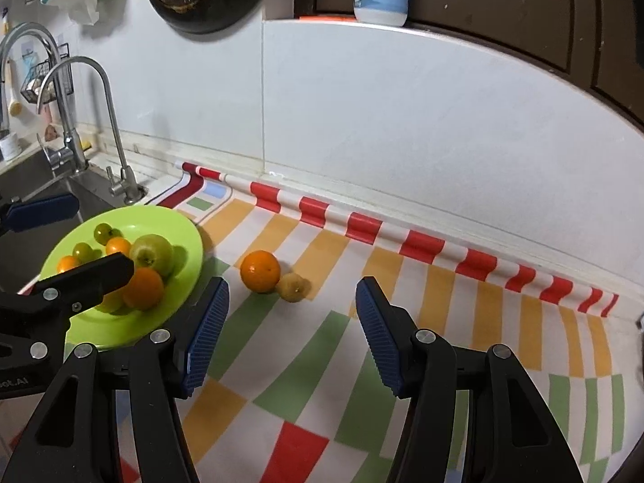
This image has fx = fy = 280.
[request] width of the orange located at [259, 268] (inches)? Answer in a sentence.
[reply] The span of the orange located at [259, 268] from edge to edge is 1.5 in.
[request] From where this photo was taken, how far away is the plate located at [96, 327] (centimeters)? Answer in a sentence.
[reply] Along the camera's viewing axis, the plate located at [96, 327] is 20.0 cm out.
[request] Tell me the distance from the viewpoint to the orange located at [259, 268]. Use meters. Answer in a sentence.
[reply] The depth of the orange located at [259, 268] is 0.256 m.
